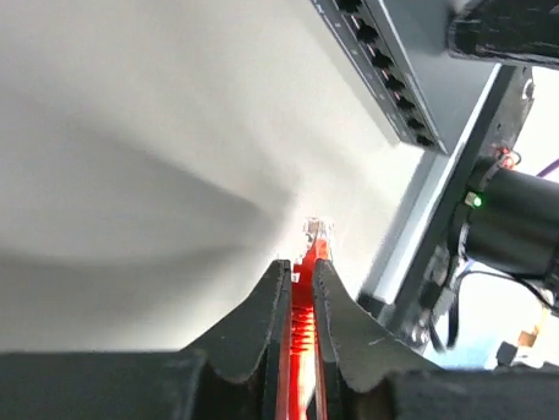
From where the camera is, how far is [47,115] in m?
0.094

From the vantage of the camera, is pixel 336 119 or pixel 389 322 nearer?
pixel 336 119

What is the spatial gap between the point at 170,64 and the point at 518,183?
0.241m

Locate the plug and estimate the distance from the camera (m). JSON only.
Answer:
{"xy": [317, 236], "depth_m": 0.155}

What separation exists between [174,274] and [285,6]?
0.081 m

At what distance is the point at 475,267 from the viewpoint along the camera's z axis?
321mm

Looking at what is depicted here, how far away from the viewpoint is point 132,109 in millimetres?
108

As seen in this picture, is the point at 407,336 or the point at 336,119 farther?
the point at 407,336

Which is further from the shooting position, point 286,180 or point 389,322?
point 389,322

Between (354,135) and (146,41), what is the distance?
0.327ft

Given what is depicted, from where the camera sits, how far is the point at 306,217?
0.590ft

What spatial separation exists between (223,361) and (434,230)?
9.26 inches

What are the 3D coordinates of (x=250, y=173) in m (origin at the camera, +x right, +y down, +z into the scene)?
(-0.009, -0.011, 0.146)

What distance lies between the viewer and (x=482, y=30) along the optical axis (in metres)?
0.151

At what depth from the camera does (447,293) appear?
1.022 ft

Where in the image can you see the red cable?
(302,338)

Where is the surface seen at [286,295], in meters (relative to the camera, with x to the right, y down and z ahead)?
(0.002, 0.022, 0.121)

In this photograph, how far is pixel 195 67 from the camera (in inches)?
4.57

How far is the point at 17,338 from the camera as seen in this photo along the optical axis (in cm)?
10.6
